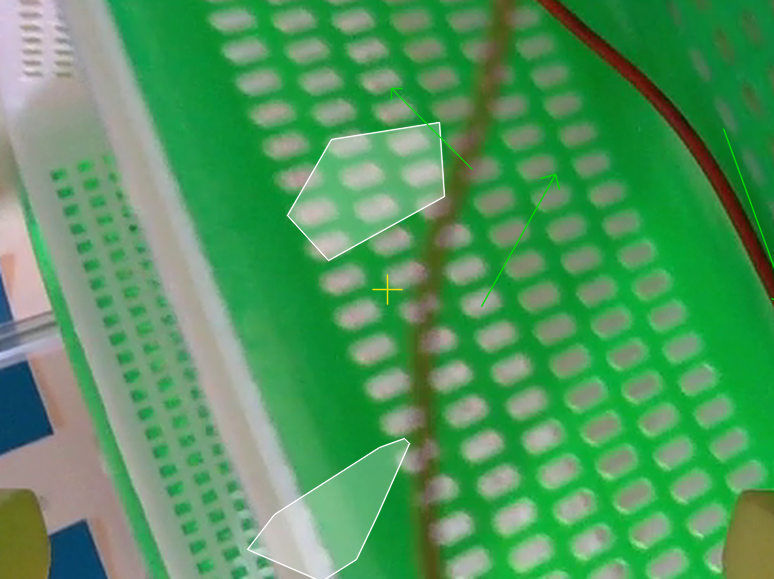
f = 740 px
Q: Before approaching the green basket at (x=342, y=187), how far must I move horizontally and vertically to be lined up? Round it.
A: 1 centimetre to the left, 2 centimetres up
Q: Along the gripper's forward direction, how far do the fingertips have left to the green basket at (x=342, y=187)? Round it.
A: 7 centimetres
